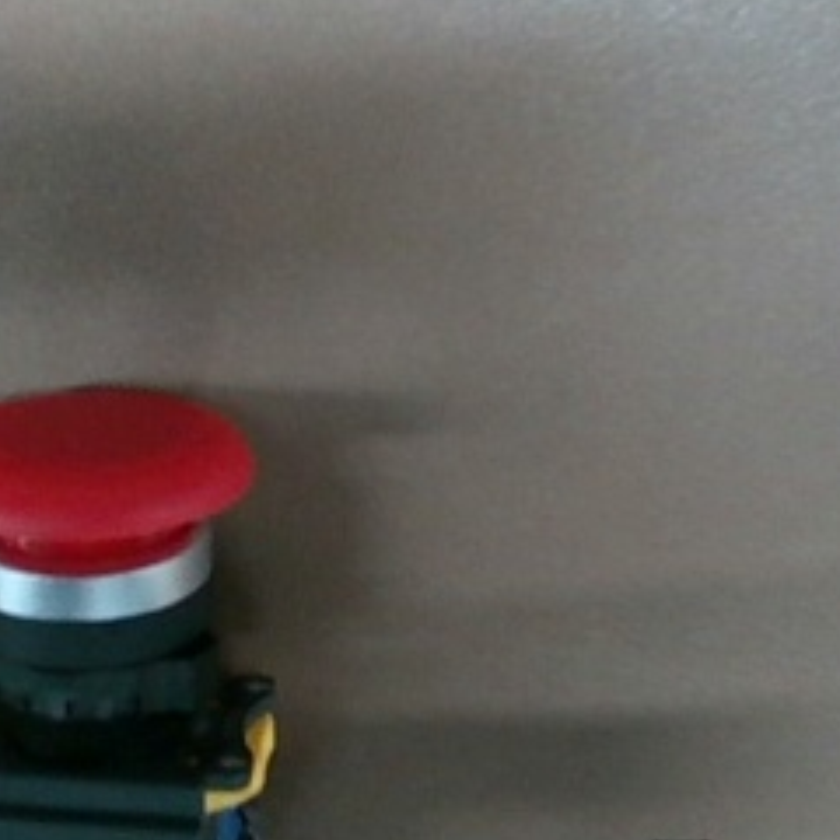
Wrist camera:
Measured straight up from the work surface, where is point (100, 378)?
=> 0.0 inches
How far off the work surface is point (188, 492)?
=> 0.9 inches
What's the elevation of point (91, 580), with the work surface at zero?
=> 1.1 inches
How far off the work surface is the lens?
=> 6.6 inches
